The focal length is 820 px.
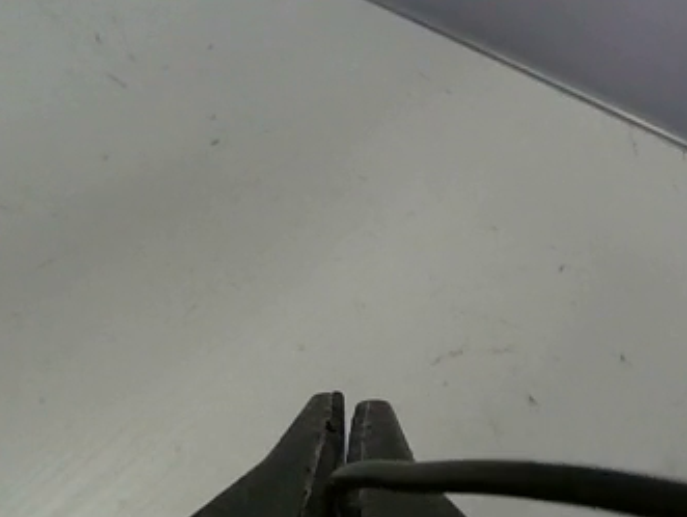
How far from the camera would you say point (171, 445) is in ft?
0.89

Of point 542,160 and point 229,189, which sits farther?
point 542,160

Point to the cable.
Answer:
(625, 493)

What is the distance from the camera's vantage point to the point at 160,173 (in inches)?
14.94

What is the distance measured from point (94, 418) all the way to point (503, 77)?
326 millimetres

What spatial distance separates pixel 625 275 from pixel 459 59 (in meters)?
0.19

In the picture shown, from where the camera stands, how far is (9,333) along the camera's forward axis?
0.30 m

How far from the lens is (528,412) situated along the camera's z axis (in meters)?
0.30

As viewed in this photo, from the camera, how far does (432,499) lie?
9.3cm

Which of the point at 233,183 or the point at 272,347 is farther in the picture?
the point at 233,183

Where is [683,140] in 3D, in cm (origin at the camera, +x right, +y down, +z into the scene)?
(21.4, -7.4, 50.7)

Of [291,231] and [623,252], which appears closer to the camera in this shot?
[291,231]

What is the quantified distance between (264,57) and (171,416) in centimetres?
25.2

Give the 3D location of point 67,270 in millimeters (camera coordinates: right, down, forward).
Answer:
(-108, 5, 325)

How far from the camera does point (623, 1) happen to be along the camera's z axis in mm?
513

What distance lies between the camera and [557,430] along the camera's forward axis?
0.30 m

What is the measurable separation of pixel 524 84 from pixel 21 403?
34.1 centimetres

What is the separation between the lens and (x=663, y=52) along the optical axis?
1.675ft
